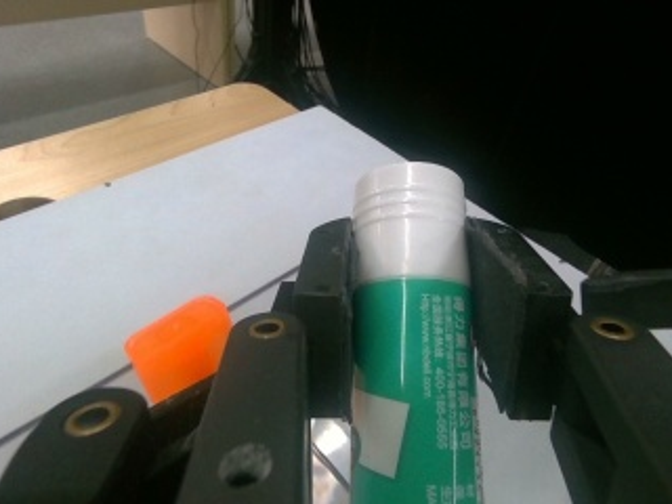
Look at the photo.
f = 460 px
How far from the camera would you say the spot at (278, 219) is (millimeters)?
Approx. 311 millimeters
The spot at (465, 129) and the spot at (530, 370): which is further from the camera?
The spot at (465, 129)
Tell me how far into the scene the spot at (131, 59) sits, measured from the camera. I need it in millimeters.
Approx. 1922 millimeters
